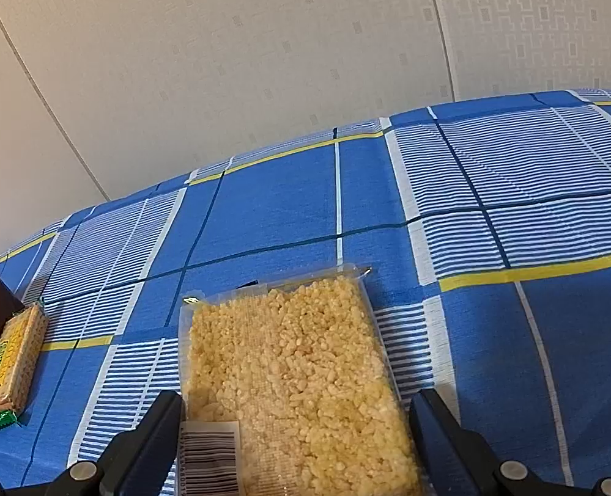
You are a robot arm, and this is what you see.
When you look at this picture and think about how far things are from the camera, which would you say is nearer, the point at [151, 429] or the point at [31, 157]? The point at [151, 429].
How far back from the lens is the point at [460, 335] in centimetres? 13.1 cm.
Could you estimate how far the point at [597, 270] is from the camera in centimetres? 12.8 cm.
